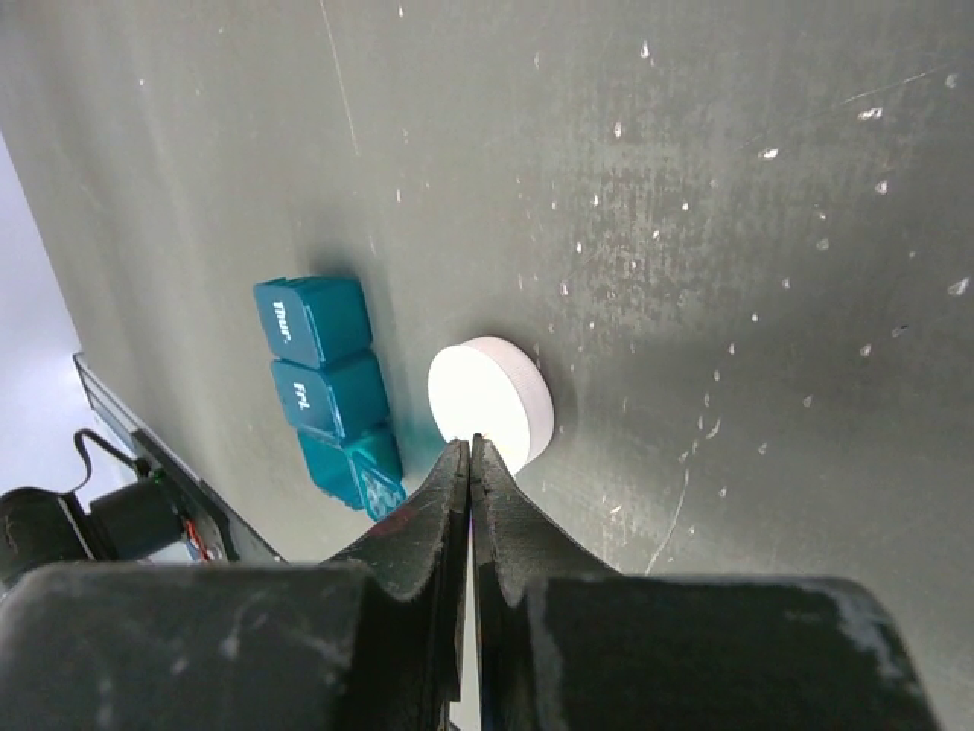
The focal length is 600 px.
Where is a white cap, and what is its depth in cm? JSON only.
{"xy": [489, 389], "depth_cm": 16.2}
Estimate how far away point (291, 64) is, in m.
0.194
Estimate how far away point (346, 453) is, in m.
0.217
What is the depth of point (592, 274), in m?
0.138
